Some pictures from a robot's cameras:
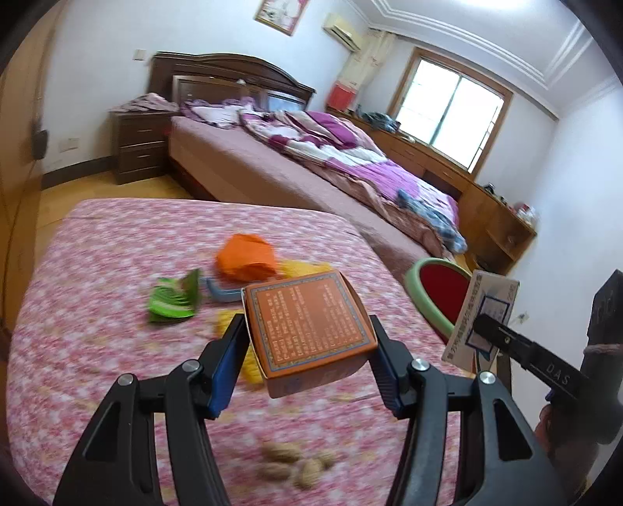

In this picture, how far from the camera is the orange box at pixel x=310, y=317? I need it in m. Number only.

0.098

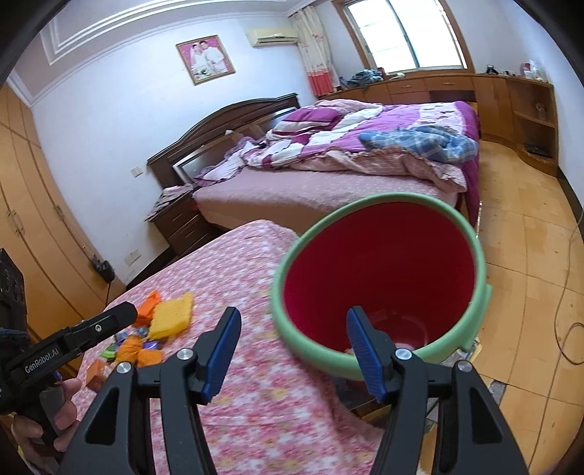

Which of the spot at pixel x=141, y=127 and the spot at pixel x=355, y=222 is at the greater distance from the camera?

spot at pixel x=141, y=127

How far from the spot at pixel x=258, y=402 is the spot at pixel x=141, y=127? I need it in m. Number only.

2.427

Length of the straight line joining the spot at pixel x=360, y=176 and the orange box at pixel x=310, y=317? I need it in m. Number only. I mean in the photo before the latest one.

0.992

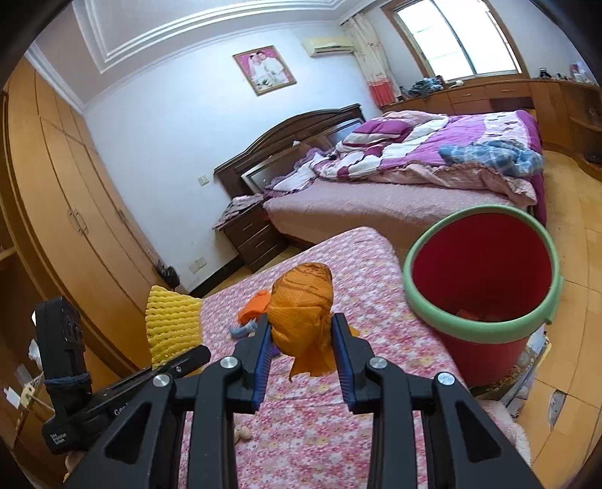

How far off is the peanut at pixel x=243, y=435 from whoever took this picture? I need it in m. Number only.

0.218

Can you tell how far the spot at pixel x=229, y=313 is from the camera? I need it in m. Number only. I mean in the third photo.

0.502

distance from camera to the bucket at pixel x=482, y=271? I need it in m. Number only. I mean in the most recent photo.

0.340

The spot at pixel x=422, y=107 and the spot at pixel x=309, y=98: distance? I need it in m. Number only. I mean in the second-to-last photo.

2.071

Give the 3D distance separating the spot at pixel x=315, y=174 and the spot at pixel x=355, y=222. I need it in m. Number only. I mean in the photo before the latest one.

0.651

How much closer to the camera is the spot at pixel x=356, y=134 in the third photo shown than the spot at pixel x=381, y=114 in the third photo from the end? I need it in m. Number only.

1.181

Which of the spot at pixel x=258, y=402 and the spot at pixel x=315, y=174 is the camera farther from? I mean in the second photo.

spot at pixel x=315, y=174

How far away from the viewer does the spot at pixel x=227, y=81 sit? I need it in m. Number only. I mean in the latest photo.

1.837

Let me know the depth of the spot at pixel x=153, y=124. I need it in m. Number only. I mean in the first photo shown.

1.209

